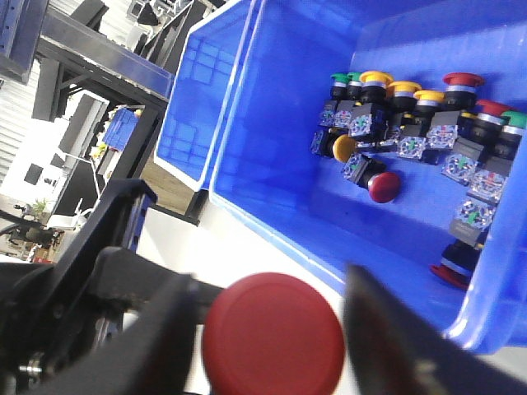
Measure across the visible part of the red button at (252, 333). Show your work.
True span: about 3.7 cm
Edge pixels: (202, 333), (342, 333)
Span in pixels = 342 - 202 = 140 px
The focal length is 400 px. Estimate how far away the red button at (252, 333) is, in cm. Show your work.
Depth = focal length * true span / span in pixels = 400 * 3.7 / 140 = 10.6 cm
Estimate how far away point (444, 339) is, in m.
0.077
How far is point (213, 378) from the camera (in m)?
0.100
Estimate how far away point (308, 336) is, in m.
0.106
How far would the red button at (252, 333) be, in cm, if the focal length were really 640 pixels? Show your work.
Depth = focal length * true span / span in pixels = 640 * 3.7 / 140 = 16.9 cm
